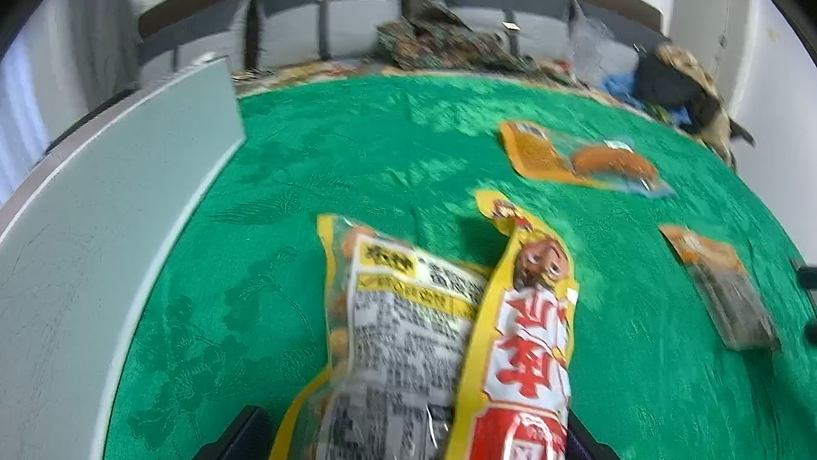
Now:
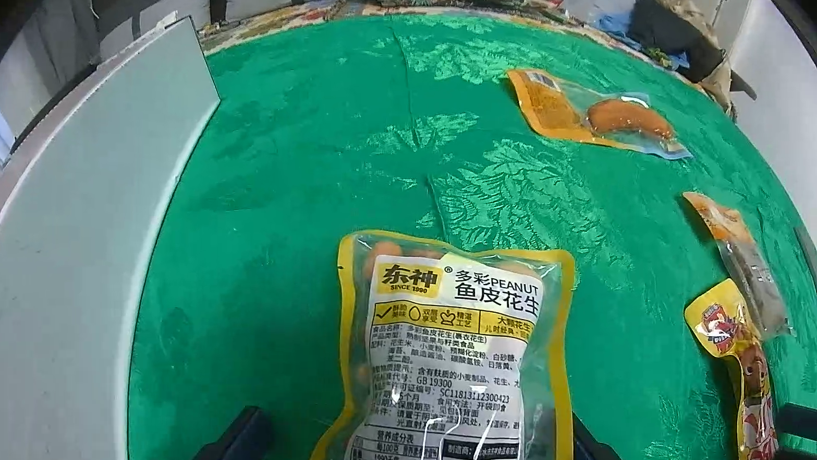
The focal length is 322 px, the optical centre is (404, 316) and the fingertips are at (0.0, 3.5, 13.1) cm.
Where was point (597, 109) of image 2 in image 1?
[581, 154]
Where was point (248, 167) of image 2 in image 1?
[263, 193]
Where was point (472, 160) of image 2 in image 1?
[456, 195]
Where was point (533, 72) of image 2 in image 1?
[523, 124]
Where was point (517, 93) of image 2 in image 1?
[505, 142]
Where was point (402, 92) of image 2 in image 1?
[403, 141]
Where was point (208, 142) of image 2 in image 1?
[231, 171]
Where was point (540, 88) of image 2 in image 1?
[527, 137]
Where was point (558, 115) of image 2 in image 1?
[542, 160]
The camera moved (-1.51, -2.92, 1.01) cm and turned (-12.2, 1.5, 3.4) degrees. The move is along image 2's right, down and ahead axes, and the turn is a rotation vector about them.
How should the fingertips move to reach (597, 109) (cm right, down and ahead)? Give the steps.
Match in image 1: (581, 154)
Lens distortion: too large to triangulate
Depth by eye ≈ 17.2 cm
Right of the camera ≈ 14.5 cm
Down from the camera ≈ -15.6 cm
Offset = (right, down, depth) - fingertips = (14.5, -15.6, 17.2) - (0.0, 3.5, 13.1) = (14.5, -19.1, 4.1) cm
Would the fingertips close on that exact spot? no
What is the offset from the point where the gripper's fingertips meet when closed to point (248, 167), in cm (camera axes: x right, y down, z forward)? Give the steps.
Match in image 1: (263, 193)
Lens distortion: too large to triangulate
Depth by eye ≈ 16.2 cm
Right of the camera ≈ -9.4 cm
Down from the camera ≈ -8.9 cm
Offset = (right, down, depth) - fingertips = (-9.4, -8.9, 16.2) - (0.0, 3.5, 13.1) = (-9.4, -12.4, 3.1) cm
Would the fingertips close on that exact spot? no
